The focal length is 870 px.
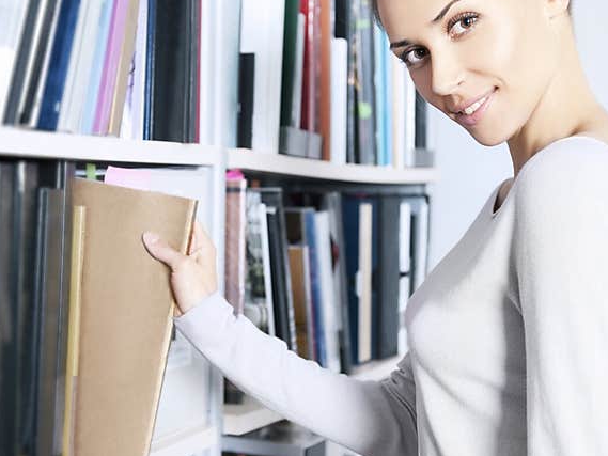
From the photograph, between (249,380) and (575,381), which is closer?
(575,381)

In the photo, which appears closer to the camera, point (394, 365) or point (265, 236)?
point (265, 236)

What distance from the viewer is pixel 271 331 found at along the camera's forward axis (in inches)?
54.9

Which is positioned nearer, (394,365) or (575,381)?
(575,381)

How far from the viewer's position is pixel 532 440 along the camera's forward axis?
33.5 inches

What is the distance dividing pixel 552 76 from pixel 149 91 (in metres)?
0.49

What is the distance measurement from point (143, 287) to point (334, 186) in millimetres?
908

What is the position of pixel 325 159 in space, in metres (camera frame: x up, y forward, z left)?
(0.12, 1.57, -0.04)

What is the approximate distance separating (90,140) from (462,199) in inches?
50.3

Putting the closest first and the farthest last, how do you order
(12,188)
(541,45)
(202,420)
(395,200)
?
1. (12,188)
2. (541,45)
3. (202,420)
4. (395,200)

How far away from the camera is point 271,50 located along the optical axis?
1351mm

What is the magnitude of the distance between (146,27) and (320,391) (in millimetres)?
534

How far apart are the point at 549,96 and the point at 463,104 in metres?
0.11

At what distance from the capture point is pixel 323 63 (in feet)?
5.06

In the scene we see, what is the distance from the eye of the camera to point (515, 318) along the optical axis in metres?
0.95

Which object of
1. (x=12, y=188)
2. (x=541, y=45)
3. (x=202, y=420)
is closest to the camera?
(x=12, y=188)

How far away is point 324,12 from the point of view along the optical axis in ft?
5.01

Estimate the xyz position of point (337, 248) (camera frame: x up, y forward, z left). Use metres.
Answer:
(-0.04, 1.62, -0.06)

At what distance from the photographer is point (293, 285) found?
58.9 inches

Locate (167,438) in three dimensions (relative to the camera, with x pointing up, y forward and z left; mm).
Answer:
(-280, 1141, 182)

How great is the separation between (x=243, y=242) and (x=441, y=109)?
15.0 inches

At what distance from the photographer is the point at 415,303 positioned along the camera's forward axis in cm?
106

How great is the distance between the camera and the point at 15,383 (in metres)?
0.84
